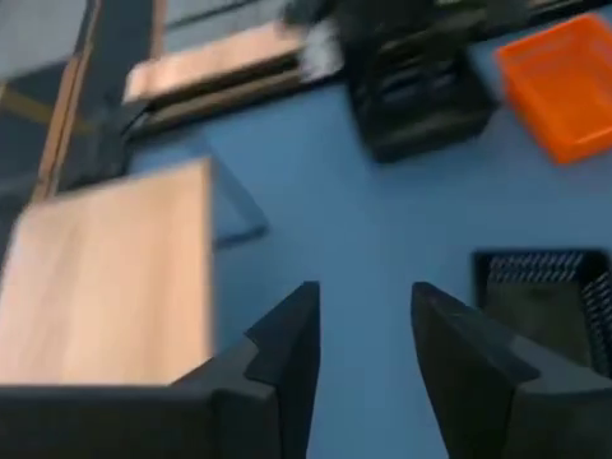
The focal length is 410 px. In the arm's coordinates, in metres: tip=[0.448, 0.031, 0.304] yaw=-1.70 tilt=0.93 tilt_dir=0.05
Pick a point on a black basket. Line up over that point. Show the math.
Black basket: at (546, 288)
Spot straight below the gripper: (422, 433)
Error right in the image ~ 0.131 m
Error up in the image ~ 0.120 m
Image right, in the arm's axes = (cos(yaw), sin(yaw)) = (cos(-1.70), sin(-1.70)) = (-0.129, -0.992)
Image up, in the arm's axes = (-sin(yaw), cos(yaw)) = (0.992, -0.129)
Move = error right * image right + error up * image up = 0.131 * (-0.129, -0.992) + 0.120 * (0.992, -0.129) = (0.102, -0.145) m
Target = tip + move = (0.448, 0.031) + (0.102, -0.145) = (0.550, -0.114) m
Length of the move = sqrt(0.102**2 + (-0.145)**2) = 0.177 m
Already lined up (within 0.02 m)? 0.177 >= 0.02, so no
